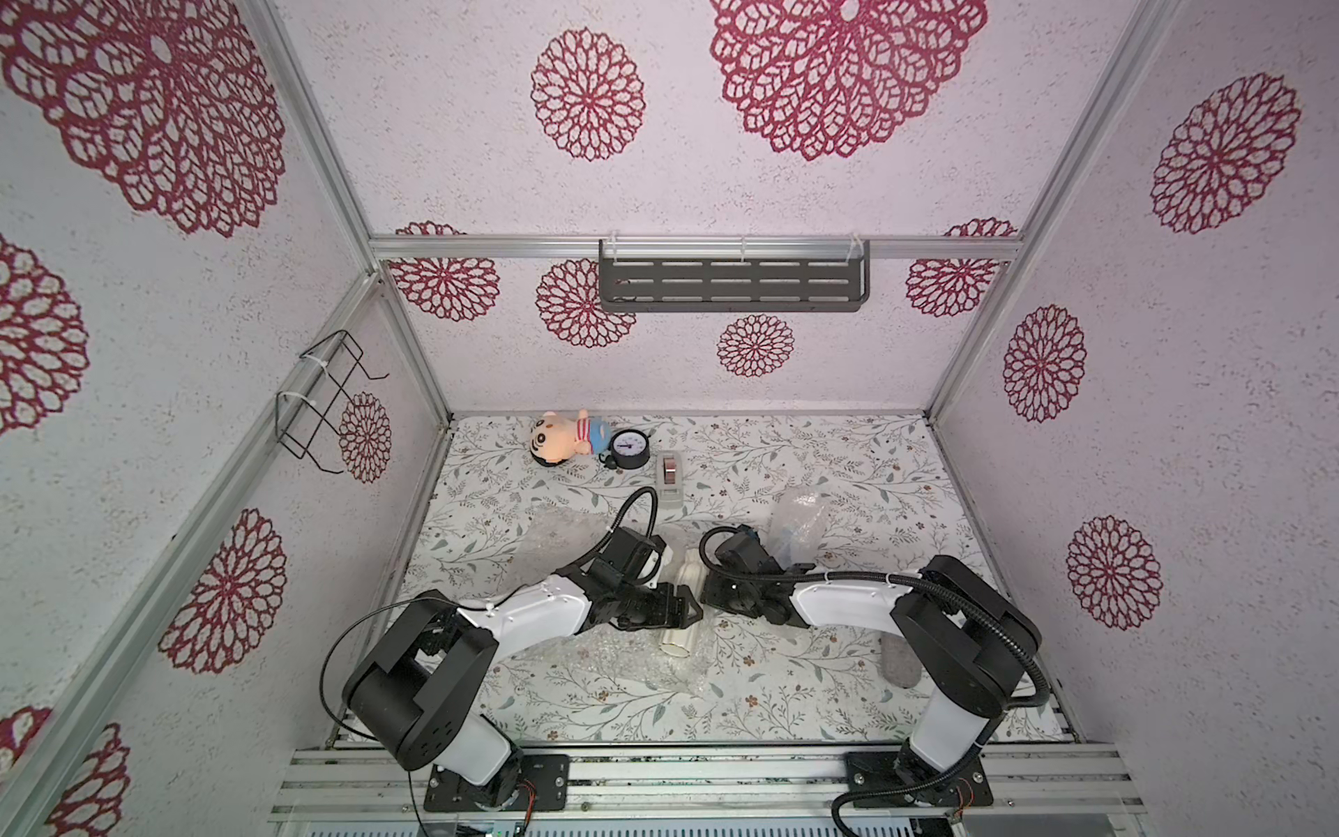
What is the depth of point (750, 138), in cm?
82.5
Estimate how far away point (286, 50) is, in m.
0.724
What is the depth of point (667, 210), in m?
0.916
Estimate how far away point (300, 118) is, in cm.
76.5
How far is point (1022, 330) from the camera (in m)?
0.993
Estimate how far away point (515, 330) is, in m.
1.102
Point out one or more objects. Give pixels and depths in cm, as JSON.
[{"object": "black alarm clock", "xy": [628, 448], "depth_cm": 114.0}, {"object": "aluminium rail base frame", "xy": [1087, 789], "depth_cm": 76.1}, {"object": "plush boy doll", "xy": [554, 440], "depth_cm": 108.3}]
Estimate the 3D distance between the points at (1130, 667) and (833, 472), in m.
0.561
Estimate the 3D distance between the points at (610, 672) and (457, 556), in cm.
38.1
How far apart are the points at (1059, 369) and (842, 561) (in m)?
0.501
